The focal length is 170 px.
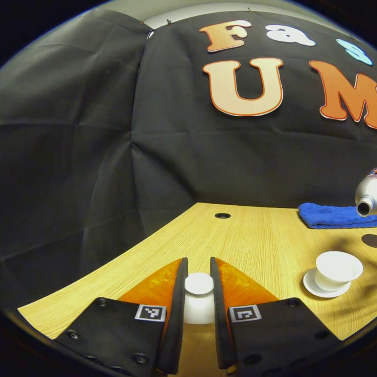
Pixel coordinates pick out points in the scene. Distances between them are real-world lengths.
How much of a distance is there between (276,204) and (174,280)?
624 millimetres

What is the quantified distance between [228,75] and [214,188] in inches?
21.46

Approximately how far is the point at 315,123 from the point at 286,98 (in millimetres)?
154

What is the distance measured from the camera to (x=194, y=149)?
659 mm

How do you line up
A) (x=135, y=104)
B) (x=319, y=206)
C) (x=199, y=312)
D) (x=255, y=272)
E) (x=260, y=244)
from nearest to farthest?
(x=199, y=312)
(x=255, y=272)
(x=260, y=244)
(x=319, y=206)
(x=135, y=104)

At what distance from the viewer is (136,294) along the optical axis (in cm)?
7.8

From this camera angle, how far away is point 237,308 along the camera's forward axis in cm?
6.0

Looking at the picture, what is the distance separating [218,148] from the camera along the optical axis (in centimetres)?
62.5

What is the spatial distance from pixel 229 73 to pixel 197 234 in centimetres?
68.6

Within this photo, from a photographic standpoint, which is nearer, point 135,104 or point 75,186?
point 75,186

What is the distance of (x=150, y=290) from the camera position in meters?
0.084

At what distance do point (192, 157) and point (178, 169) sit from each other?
84 mm

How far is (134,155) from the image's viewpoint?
0.687 m

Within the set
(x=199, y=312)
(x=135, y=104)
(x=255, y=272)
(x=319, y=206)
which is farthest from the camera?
(x=135, y=104)

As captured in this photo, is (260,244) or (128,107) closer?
(260,244)

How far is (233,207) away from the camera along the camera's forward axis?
2.193ft

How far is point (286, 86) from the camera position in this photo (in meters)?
0.431

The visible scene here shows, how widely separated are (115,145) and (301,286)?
714 millimetres

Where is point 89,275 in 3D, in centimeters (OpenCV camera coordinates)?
(-17.5, 16.9, 21.5)

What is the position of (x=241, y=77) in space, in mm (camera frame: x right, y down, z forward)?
(200, -503, 499)

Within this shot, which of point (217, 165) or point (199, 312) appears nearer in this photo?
point (199, 312)

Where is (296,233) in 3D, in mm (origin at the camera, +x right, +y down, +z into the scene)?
(306, 146, 390)

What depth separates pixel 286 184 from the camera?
1.850ft
